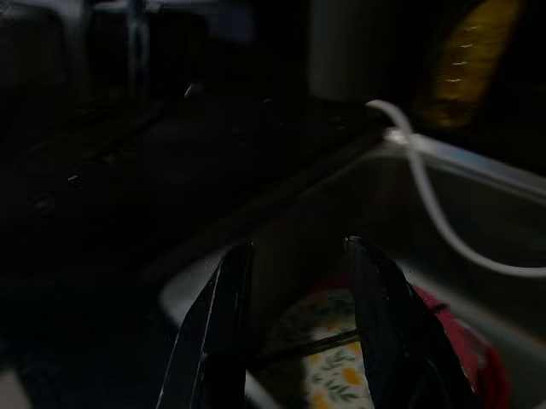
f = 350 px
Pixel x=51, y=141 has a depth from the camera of 34 cm.
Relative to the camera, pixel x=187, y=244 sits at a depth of 25 cm.
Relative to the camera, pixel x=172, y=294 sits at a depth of 22 cm.
